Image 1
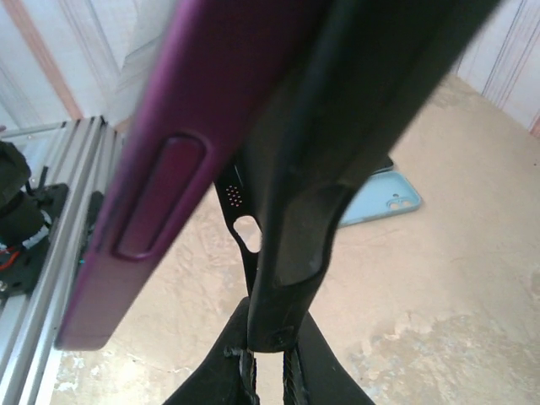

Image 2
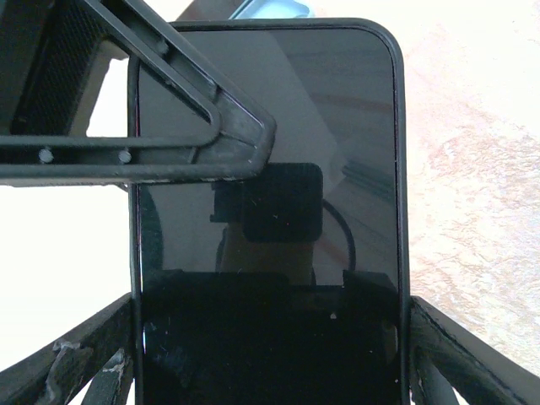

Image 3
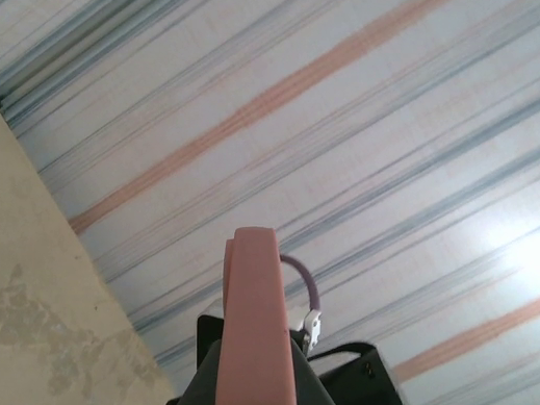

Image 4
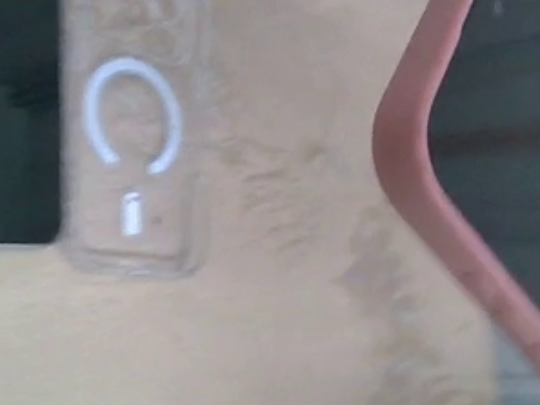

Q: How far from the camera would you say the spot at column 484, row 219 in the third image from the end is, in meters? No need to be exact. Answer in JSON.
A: {"answer_m": 0.17}
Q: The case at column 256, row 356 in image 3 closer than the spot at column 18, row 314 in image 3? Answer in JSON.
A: {"answer": true}
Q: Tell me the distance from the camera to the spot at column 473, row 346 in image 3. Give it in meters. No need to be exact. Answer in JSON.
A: {"answer_m": 0.71}
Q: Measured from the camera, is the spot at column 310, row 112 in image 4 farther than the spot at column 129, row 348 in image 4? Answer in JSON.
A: {"answer": true}
